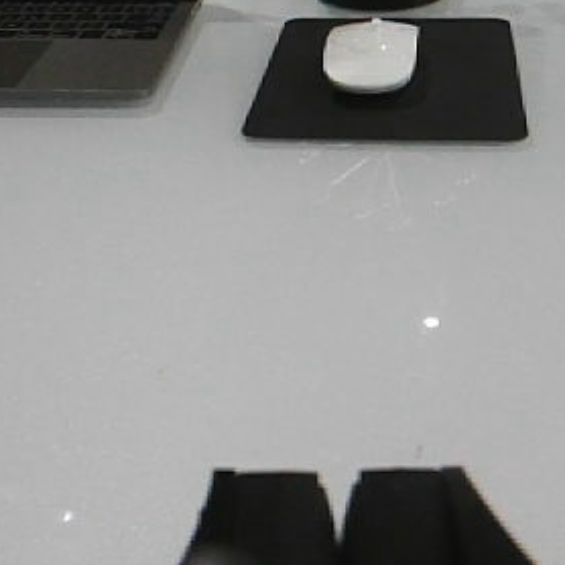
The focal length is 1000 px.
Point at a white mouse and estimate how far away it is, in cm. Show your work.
Pixel: (366, 53)
Edges: (324, 55), (415, 55)
Apparent span = 415 - 324 = 91 px
Real span ≈ 5.7 cm
Depth = focal length * real span / apparent span = 1000 * 5.7 / 91 = 62.6 cm
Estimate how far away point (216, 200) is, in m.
0.513
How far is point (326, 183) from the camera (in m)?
0.525
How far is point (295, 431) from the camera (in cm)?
36.3
